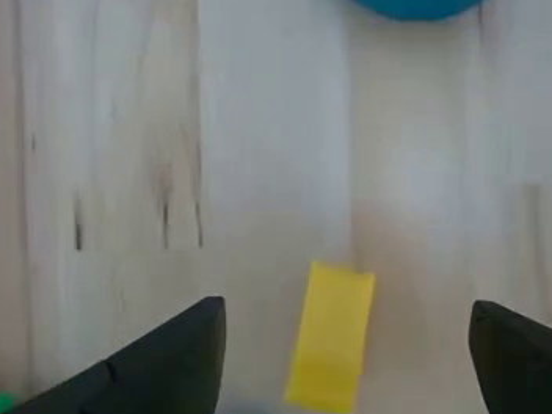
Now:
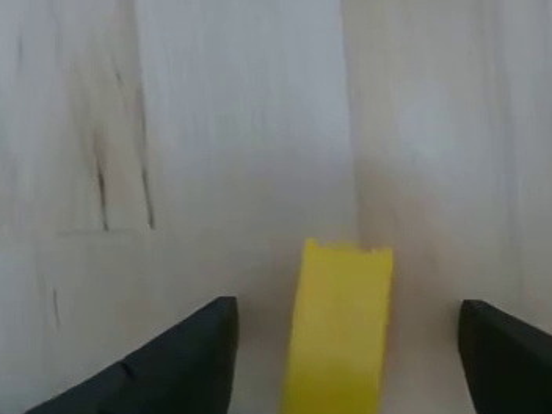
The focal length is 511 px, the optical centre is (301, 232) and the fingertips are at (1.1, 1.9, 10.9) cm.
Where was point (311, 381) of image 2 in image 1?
[311, 366]
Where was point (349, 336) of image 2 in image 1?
[340, 334]
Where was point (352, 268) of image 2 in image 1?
[345, 285]
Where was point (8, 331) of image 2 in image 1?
[87, 316]
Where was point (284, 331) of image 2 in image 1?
[294, 328]
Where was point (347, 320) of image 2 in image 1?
[339, 320]
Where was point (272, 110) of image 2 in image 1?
[292, 166]
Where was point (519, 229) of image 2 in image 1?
[472, 261]
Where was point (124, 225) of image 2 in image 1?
[180, 243]
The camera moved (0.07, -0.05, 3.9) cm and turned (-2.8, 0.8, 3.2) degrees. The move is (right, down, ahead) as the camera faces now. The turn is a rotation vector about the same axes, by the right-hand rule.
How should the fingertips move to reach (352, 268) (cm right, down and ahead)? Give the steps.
Match in image 1: (345, 285)
Lens distortion: small
Corrected for the turn = (345, 285) rotated by (2.8, -0.8, -3.2) degrees = (340, 258)
Shift in x = 340 - 352 = -12 px
Pixels from centre = 340 - 301 = 39 px
Depth = (focal length × move right - pixels from centre × move ahead) / shift = (511 × 0.07 - 39 × 3.9) / (-12) = (35.77 - 152.1) / (-12) = -116.33 / (-12) = 9.7 cm
Right of the camera = (x - centre x) × depth / focal length = (352 - 301) × 9.7 / 511 = 1.0 cm
Down from the camera = (y - centre y) × depth / focal length = (268 - 232) × 9.7 / 511 = 0.7 cm
From the fingertips = (right, down, depth) - fingertips = (1.0, 0.7, 9.7) - (1.1, 1.9, 10.9) = (-0.1, -1.2, -1.2) cm
Between the fingers? maybe
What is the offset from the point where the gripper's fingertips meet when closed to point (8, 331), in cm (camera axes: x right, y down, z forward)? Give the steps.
Match in image 1: (87, 316)
Lens distortion: small
Corrected for the turn = (87, 316) rotated by (2.8, -0.8, -3.2) degrees = (85, 303)
Shift in x = 85 - 8 = 77 px
Pixels from centre = 85 - 301 = -216 px
Depth = (focal length × move right - pixels from centre × move ahead) / shift = (511 × 0.07 - (-216) × 3.9) / 77 = (35.77 - (-842.4)) / 77 = 878.17 / 77 = 11.4 cm
Right of the camera = (x - centre x) × depth / focal length = (8 - 301) × 11.4 / 511 = -6.5 cm
Down from the camera = (y - centre y) × depth / focal length = (331 - 232) × 11.4 / 511 = 2.2 cm
From the fingertips = (right, down, depth) - fingertips = (-6.5, 2.2, 11.4) - (1.1, 1.9, 10.9) = (-7.6, 0.3, 0.5) cm
Between the fingers? no
